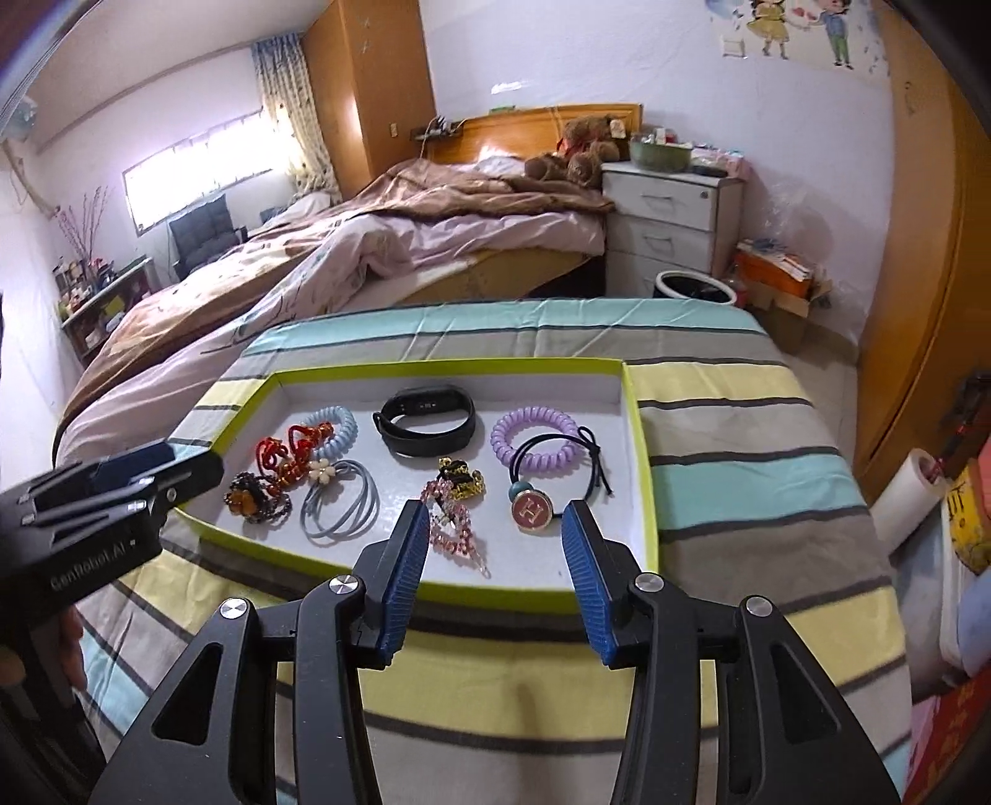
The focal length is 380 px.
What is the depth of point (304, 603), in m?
0.07
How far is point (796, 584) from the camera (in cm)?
13.2
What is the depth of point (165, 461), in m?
0.16
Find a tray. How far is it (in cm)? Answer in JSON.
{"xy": [528, 568], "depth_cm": 17.1}
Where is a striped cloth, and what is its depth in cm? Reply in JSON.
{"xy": [490, 705], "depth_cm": 12.4}
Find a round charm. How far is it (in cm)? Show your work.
Pixel: (531, 507)
Edges: (511, 509), (552, 509)
Size in pixels = 552 − 511 = 41 px
Actual size ≈ 2.0 cm
Distance from the camera = focal length × actual size / size in pixels = 380 × 2.0 / 41 = 18.5 cm
